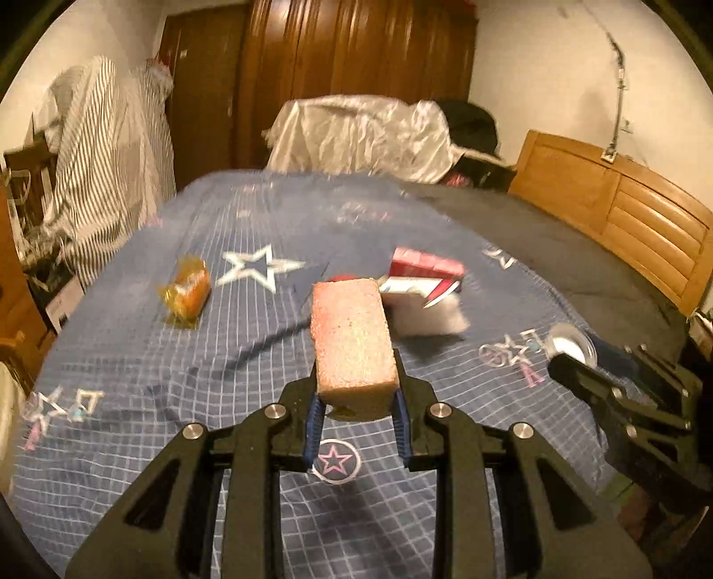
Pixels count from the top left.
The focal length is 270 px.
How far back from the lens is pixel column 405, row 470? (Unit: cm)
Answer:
18.5
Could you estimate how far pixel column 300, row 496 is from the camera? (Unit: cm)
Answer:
15.7
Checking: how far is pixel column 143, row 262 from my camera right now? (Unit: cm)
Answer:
37.5
